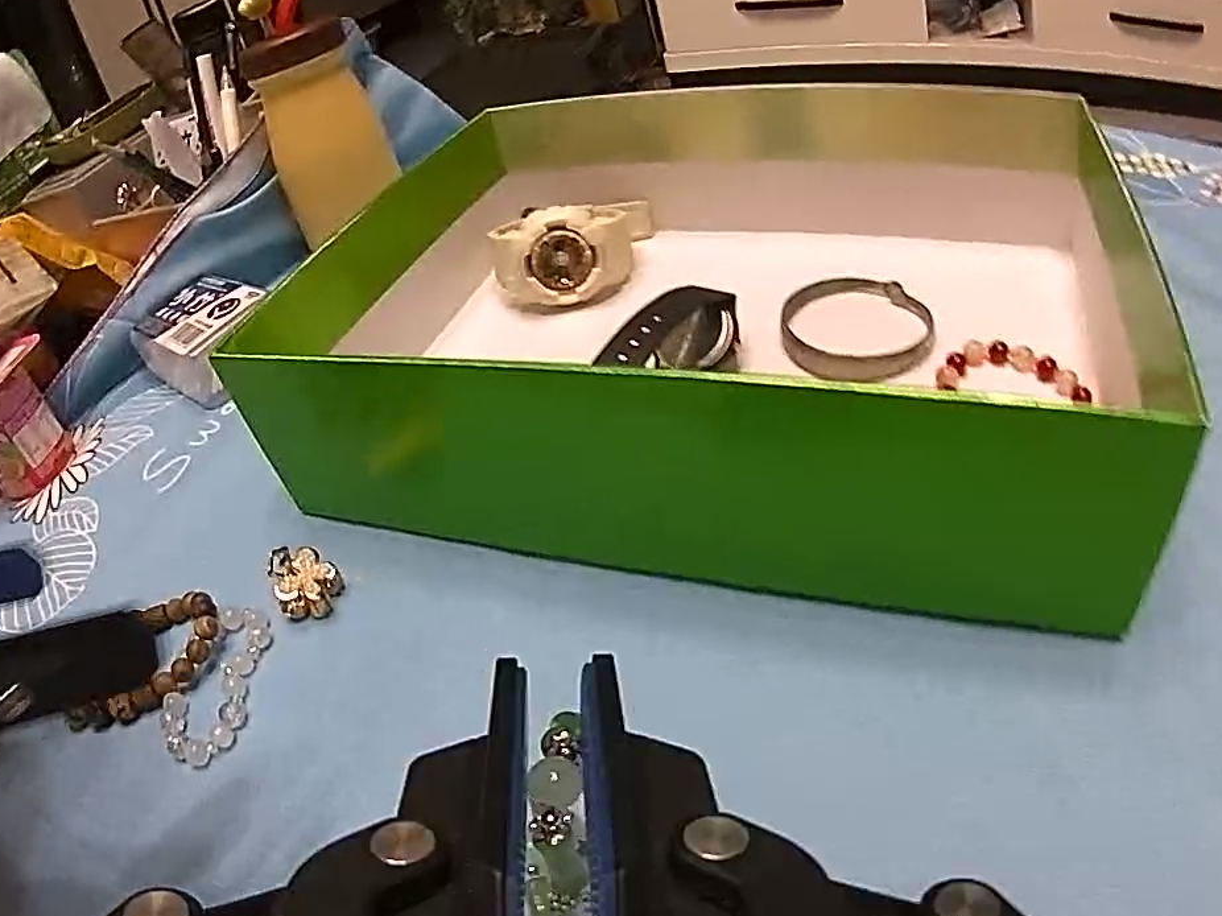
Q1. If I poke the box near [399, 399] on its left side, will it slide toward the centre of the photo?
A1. yes

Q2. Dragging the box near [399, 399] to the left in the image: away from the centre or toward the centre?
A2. away from the centre

